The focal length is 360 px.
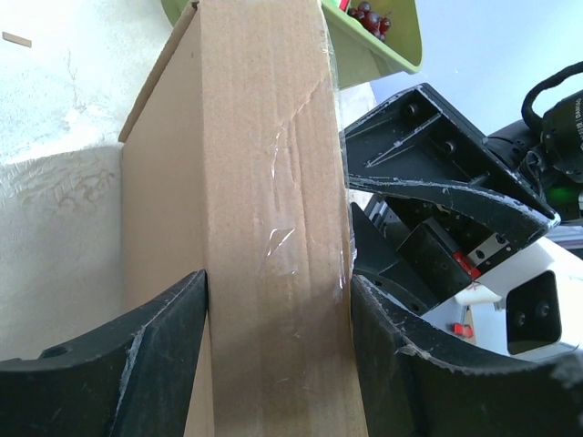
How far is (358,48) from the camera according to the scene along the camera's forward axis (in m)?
0.417

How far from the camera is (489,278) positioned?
236 mm

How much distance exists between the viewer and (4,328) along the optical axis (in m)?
0.243

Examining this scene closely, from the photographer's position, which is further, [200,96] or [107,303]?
[107,303]

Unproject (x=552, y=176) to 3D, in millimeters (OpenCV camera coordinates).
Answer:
(160, -28, 220)

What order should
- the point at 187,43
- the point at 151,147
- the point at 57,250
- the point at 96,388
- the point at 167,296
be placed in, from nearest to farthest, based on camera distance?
1. the point at 96,388
2. the point at 167,296
3. the point at 187,43
4. the point at 151,147
5. the point at 57,250

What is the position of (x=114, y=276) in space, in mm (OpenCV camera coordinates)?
(-159, 48, 306)

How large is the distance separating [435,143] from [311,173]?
0.088 metres

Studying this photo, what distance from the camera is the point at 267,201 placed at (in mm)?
138

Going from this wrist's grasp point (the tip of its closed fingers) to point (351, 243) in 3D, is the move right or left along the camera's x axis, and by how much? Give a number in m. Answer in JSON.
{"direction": "right", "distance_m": 0.030}

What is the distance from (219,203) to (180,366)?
2.26 inches

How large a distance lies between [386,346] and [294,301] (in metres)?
0.052

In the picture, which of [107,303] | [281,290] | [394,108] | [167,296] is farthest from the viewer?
[107,303]

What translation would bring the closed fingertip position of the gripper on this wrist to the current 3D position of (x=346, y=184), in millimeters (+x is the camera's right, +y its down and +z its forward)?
(29, -40, 1)

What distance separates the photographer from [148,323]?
90 millimetres

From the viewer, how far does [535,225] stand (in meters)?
0.160

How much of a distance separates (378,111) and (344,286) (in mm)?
103

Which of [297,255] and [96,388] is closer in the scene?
[96,388]

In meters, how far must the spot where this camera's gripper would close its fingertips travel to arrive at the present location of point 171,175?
0.078

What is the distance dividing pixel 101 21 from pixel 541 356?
42.8cm

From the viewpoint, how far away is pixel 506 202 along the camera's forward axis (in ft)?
0.532

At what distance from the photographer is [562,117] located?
0.691 ft

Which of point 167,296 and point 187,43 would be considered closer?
point 167,296

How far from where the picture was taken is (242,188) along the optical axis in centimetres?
13.6

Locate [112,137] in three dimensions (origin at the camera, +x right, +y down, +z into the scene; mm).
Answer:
(-168, -77, 320)

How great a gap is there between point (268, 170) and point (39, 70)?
259mm

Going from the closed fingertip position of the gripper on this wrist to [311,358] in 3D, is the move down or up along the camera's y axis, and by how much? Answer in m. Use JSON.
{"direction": "down", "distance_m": 0.026}
